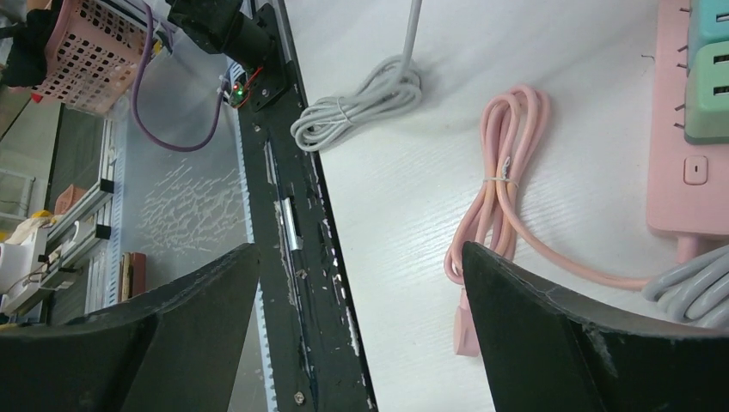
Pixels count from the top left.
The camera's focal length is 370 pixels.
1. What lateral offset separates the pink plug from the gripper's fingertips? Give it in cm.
right by 8cm
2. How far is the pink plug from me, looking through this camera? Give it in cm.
27cm
